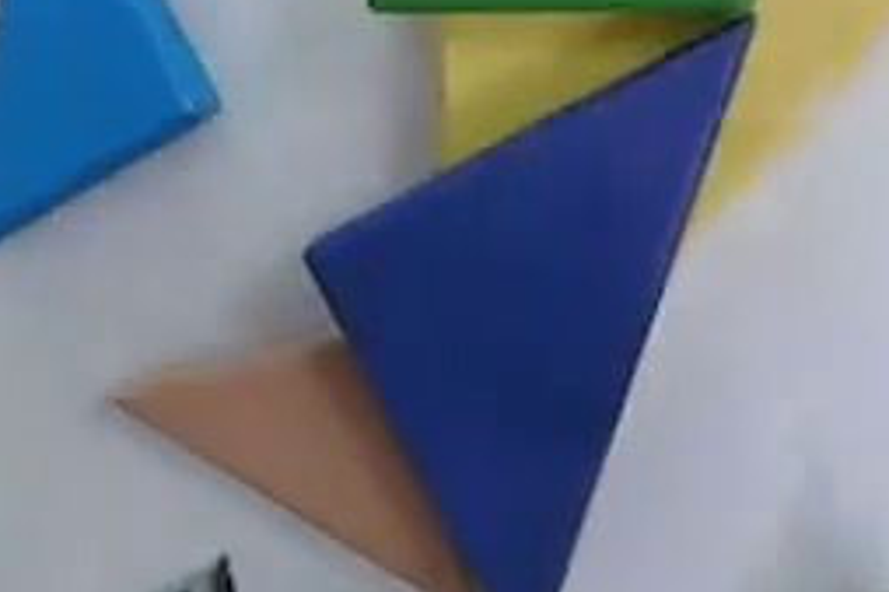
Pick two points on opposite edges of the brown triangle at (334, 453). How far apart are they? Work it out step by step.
True span ≈ 1.6 cm
Edge pixels: (297, 516), (372, 393)
Span in the image = sqrt((372 - 297)^2 + (516 - 393)^2) = 144 px
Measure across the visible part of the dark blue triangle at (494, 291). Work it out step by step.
True span ≈ 3.3 cm
Edge pixels: (327, 234), (645, 344)
Span in the image = sqrt((645 - 327)^2 + (344 - 234)^2) = 336 px
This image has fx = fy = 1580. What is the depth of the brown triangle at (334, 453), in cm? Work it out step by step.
Depth = focal length * true span / span in the image = 1580 * 1.6 / 144 = 17.6 cm
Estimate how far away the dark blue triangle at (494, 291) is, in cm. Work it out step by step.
Depth = focal length * true span / span in the image = 1580 * 3.3 / 336 = 15.5 cm
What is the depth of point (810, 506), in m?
0.163
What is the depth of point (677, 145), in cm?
14.5
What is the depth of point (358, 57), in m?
0.166
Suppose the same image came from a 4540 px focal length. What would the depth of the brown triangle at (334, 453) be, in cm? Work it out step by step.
Depth = focal length * true span / span in the image = 4540 * 1.6 / 144 = 50.4 cm
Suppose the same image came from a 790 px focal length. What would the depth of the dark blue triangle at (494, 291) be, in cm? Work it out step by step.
Depth = focal length * true span / span in the image = 790 * 3.3 / 336 = 7.8 cm
